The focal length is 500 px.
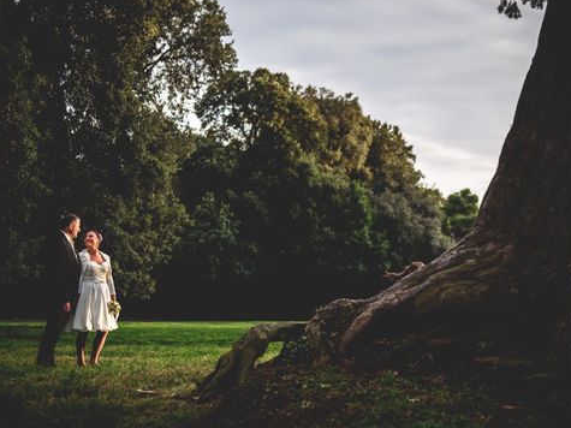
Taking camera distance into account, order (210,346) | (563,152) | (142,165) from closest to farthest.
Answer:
(563,152) → (210,346) → (142,165)

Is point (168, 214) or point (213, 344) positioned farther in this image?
point (168, 214)

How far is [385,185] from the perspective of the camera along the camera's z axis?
46.4 m

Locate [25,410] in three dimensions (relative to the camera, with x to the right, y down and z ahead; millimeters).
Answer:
(-2962, 2239, 5819)

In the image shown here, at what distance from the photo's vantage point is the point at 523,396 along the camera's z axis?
498 cm

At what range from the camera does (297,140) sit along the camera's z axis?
127ft

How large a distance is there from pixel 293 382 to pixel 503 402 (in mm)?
2284

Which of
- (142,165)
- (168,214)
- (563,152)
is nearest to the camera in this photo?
(563,152)

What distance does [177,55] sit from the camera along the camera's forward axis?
2268 cm

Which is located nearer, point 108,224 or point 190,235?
point 108,224

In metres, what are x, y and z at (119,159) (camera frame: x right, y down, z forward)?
(-6.39, -2.12, 19.23)

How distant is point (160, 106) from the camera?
21.5m

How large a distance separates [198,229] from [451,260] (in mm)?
31188

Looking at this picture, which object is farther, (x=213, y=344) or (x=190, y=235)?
(x=190, y=235)

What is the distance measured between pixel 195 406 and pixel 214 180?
1343 inches

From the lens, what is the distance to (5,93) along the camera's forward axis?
533 inches

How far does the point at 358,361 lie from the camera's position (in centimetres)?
632

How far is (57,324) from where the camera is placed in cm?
916

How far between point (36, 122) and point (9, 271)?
535 centimetres

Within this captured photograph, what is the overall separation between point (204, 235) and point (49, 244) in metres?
27.0

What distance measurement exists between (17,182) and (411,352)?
1300cm

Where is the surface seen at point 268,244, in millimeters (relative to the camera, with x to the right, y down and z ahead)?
(-1351, 2459, 40338)

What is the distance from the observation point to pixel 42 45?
16.3 m
